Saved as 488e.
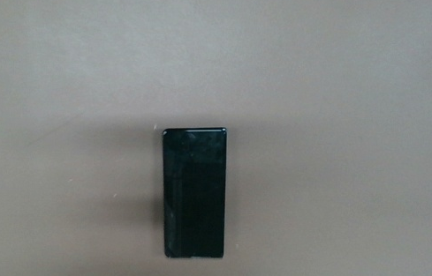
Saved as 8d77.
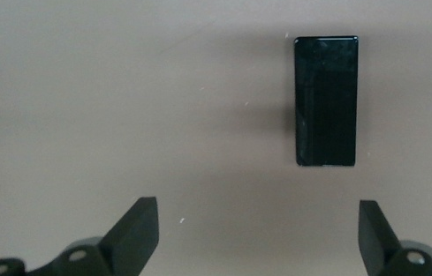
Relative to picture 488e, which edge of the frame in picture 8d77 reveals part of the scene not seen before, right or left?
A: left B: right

A

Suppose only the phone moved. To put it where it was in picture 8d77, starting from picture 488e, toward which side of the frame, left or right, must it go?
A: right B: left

A

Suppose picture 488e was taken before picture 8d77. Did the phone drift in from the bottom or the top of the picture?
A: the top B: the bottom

B

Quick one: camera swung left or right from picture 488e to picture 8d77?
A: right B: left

B

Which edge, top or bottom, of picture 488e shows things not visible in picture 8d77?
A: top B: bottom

A

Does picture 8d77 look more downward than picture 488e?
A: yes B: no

A

